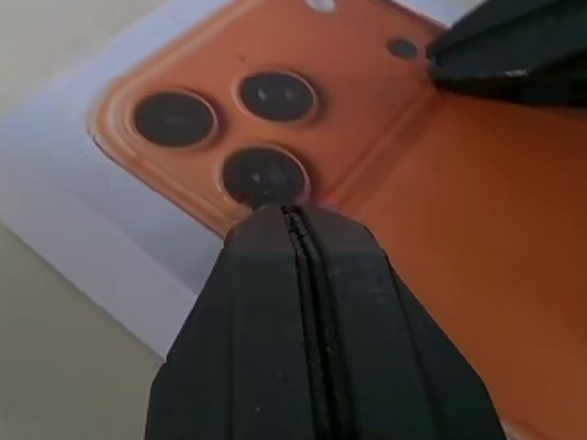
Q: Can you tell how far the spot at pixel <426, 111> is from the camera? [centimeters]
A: approximately 13.9 centimeters
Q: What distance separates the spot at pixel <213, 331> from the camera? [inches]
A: approximately 2.8 inches
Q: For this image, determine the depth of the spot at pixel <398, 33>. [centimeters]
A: approximately 14.8 centimeters
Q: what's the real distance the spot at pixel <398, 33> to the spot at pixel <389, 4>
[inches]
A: approximately 0.3 inches
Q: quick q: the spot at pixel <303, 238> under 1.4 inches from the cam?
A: no
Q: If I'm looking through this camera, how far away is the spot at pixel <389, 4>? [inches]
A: approximately 6.0 inches
